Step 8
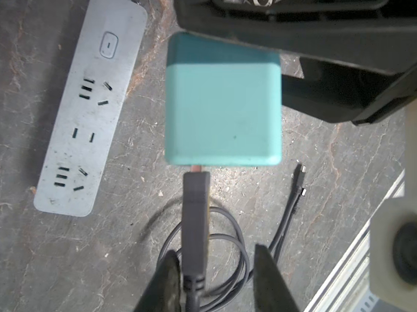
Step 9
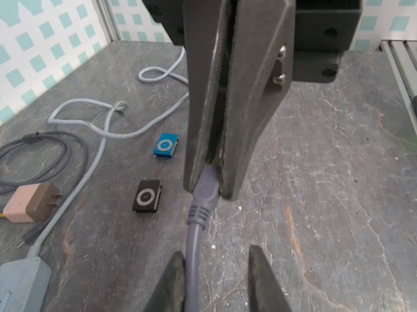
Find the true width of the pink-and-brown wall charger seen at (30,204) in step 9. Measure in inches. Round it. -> 2 inches.
